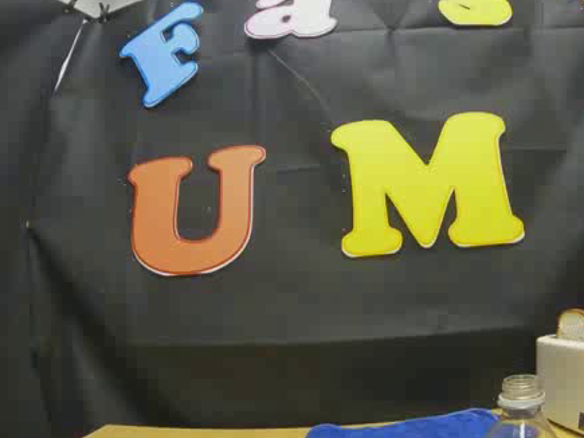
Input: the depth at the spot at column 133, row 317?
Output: About 81.3 cm
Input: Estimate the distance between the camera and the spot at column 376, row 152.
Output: About 80.5 cm
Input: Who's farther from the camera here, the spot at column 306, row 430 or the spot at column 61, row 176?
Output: The spot at column 61, row 176
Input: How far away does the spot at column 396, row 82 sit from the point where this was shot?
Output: About 84.4 cm
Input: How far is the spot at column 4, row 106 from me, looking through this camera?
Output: About 87.5 cm
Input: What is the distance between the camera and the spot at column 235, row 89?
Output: About 95.0 cm
